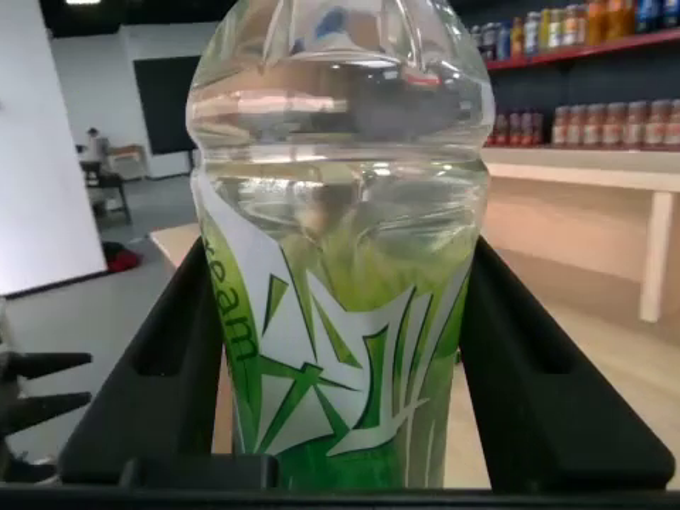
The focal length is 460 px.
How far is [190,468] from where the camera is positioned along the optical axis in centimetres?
6.1

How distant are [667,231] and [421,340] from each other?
0.55m

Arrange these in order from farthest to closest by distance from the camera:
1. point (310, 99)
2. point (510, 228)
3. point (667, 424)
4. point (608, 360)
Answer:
point (510, 228) > point (608, 360) > point (667, 424) > point (310, 99)

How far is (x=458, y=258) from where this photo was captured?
9.4 cm

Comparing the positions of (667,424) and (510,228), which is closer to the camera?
(667,424)

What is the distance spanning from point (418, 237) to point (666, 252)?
22.12 inches

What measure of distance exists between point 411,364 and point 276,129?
0.172 ft

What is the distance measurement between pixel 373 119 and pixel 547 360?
5.5cm

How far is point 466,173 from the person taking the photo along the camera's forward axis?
91 mm

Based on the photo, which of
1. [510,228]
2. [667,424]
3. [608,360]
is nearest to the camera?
[667,424]

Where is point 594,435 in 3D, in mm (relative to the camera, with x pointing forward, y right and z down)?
(73, 39, 28)

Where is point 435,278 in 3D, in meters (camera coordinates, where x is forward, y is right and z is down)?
(0.091, 0.018, 0.005)

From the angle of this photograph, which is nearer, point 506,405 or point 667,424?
point 506,405

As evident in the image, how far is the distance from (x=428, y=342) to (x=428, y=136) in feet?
0.13

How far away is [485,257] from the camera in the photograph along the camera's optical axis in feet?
0.37

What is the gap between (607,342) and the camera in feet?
1.73

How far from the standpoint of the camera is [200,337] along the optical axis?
8.8 centimetres

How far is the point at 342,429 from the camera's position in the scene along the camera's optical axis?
9.4 cm

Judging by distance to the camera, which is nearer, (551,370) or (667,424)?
(551,370)

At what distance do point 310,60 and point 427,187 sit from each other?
0.03 metres

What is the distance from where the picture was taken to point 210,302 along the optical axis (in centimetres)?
9.8

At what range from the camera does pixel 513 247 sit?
0.85 metres

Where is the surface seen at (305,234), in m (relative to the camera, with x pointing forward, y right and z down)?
(0.082, -0.006, -0.004)
